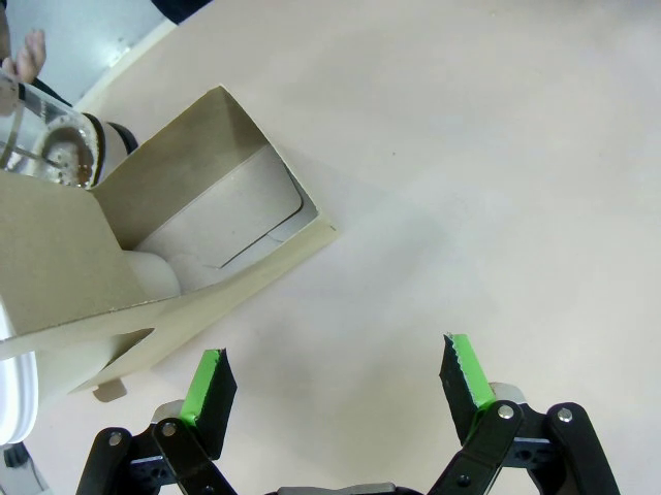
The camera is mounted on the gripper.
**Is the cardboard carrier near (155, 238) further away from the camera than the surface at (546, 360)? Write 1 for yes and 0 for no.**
1

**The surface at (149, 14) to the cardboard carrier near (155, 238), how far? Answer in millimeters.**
That's roughly 1732 millimeters.

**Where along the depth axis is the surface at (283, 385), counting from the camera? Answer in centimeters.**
Its depth is about 24.3 centimeters.

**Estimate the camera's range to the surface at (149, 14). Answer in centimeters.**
Maybe 137.0 centimeters.

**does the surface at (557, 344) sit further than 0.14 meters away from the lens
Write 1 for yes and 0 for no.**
1

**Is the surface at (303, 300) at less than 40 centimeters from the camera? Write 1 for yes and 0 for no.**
1

